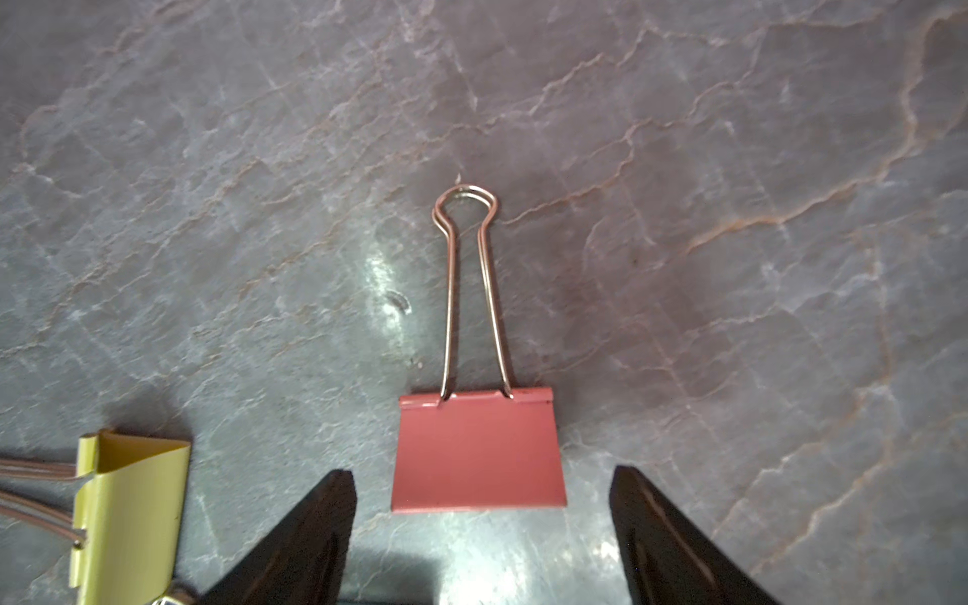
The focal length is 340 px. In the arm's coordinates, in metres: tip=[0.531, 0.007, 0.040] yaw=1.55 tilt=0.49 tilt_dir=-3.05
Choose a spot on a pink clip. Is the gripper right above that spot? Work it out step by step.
Pink clip: at (476, 450)
Going straight down, the gripper lands at: (480, 488)
Offset right in the image ≈ -0.001 m
Offset up in the image ≈ 0.007 m
Image right, in the arm's axes = (cos(yaw), sin(yaw)) = (cos(1.55), sin(1.55)) = (0.021, 1.000)
Image up, in the arm's axes = (-sin(yaw), cos(yaw)) = (-1.000, 0.021)
Move = offset right × image right + offset up × image up = -0.001 × (0.021, 1.000) + 0.007 × (-1.000, 0.021) = (-0.007, -0.001) m
New position = tip + move = (0.531, 0.007) + (-0.007, -0.001) = (0.524, 0.006) m
Length of the move = √((-0.007)² + (-0.001)²) = 0.007 m
Lined up (within 0.02 m)? 0.007 < 0.02, so yes
